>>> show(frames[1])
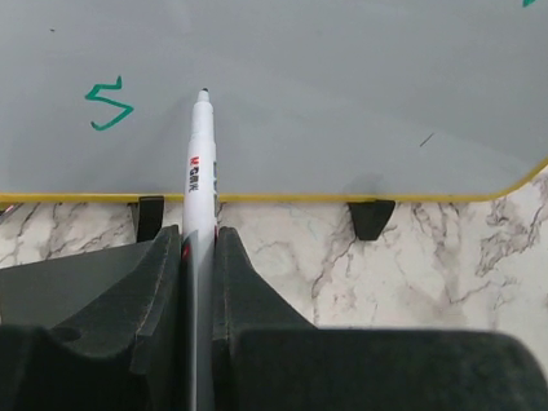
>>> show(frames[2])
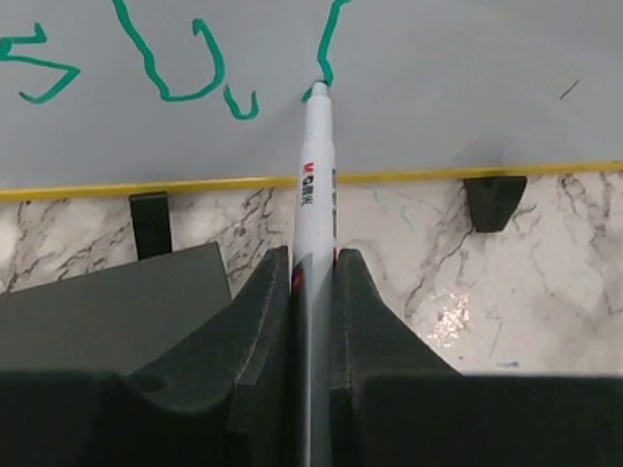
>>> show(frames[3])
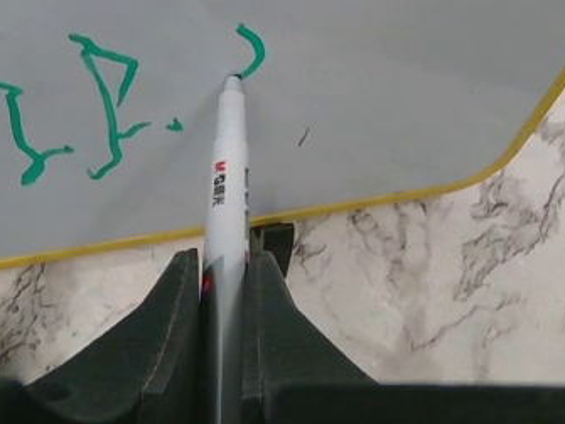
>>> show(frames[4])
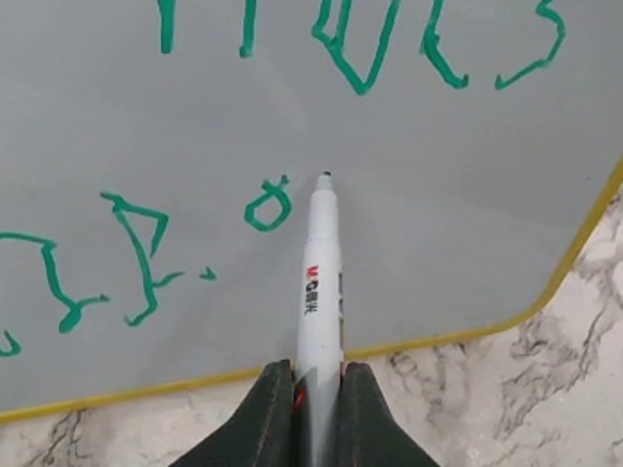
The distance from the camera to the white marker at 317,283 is 16 cm.
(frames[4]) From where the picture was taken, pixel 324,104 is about 20 cm away.
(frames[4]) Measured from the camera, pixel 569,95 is 22 cm away.
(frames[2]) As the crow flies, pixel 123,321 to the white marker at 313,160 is 10 cm.
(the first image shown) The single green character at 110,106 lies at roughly 21 cm from the camera.
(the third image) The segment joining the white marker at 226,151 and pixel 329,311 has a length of 14 cm.
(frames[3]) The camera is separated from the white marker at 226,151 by 17 cm.
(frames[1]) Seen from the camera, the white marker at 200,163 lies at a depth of 16 cm.
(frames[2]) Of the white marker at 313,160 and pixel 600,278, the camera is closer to the white marker at 313,160.
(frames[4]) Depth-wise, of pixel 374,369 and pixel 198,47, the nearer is pixel 198,47.
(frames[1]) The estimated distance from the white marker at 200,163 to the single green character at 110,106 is 8 cm.
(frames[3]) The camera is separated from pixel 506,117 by 26 cm.
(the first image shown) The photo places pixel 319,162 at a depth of 28 cm.
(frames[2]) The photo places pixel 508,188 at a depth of 26 cm.
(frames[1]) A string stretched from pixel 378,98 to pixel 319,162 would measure 5 cm.
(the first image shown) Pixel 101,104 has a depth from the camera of 21 cm.
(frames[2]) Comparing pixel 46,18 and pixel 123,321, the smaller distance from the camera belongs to pixel 46,18.
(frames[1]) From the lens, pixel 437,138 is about 29 cm away.
